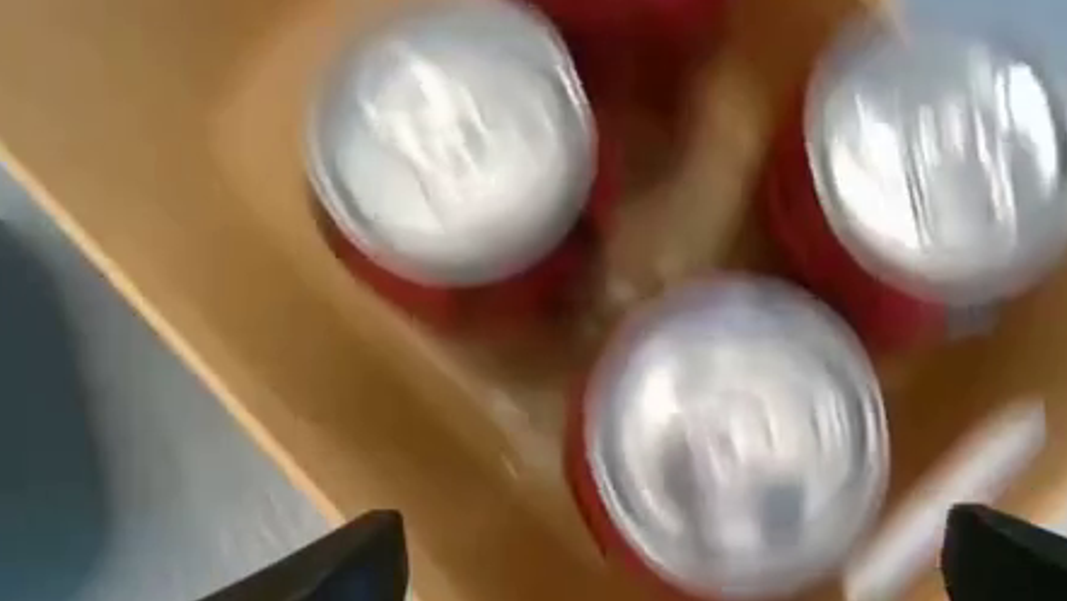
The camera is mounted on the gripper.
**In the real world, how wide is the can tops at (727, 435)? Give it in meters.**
0.06 m.

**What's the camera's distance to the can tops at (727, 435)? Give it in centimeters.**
15 cm.

